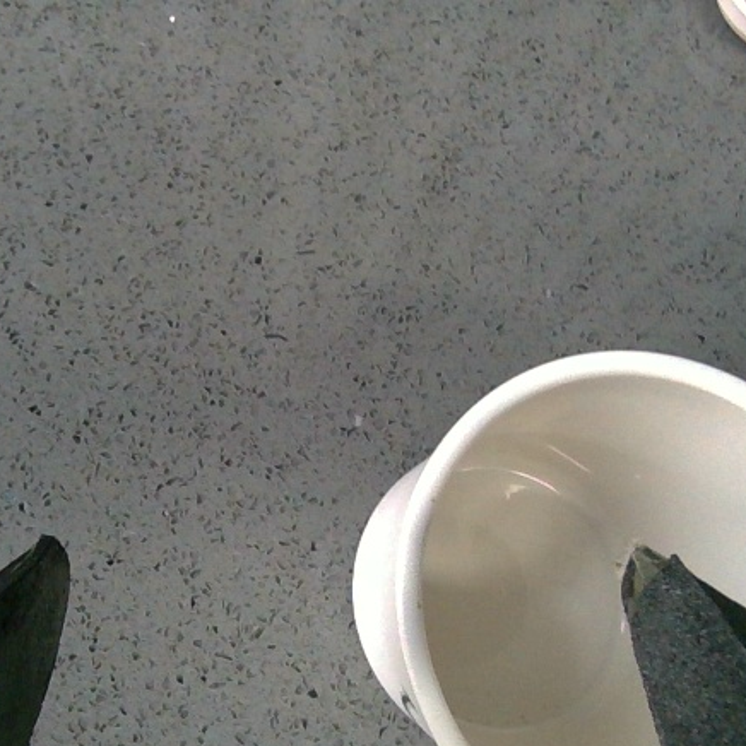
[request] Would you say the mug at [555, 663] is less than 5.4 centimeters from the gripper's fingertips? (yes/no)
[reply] no
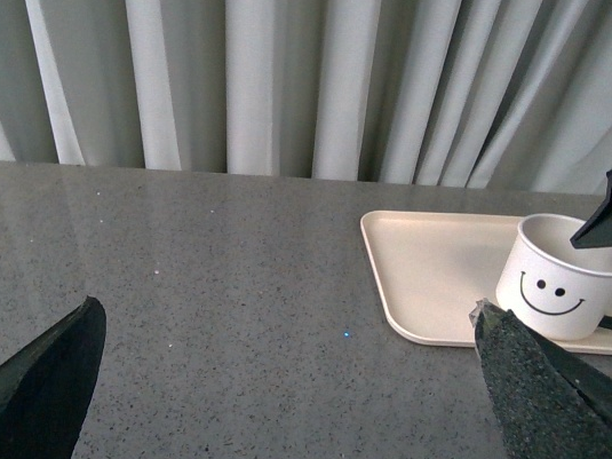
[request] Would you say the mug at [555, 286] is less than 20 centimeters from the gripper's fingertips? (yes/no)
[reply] no
